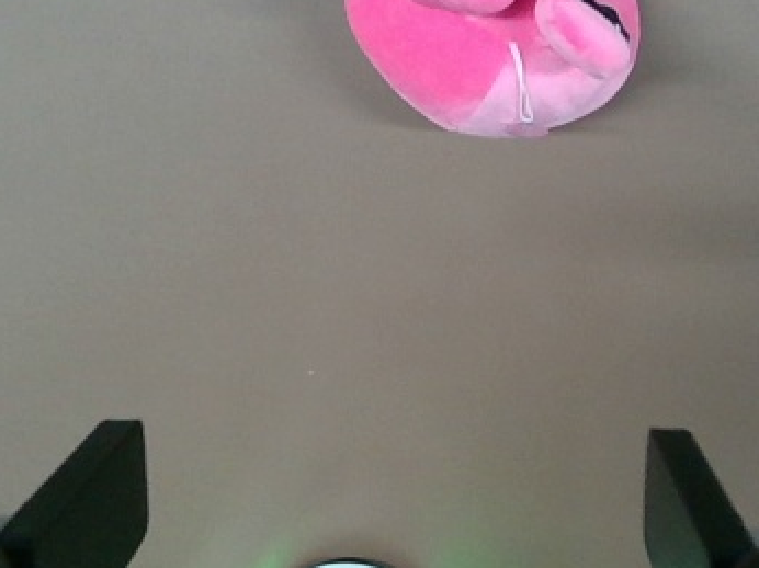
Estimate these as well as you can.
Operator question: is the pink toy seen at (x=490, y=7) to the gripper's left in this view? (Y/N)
N

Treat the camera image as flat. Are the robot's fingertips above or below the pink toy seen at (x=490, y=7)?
below

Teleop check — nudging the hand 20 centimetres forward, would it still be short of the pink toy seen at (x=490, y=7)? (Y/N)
Y

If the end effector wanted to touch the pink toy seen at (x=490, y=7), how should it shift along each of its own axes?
right: 3.0 centimetres / up: 11.6 centimetres / forward: 27.9 centimetres

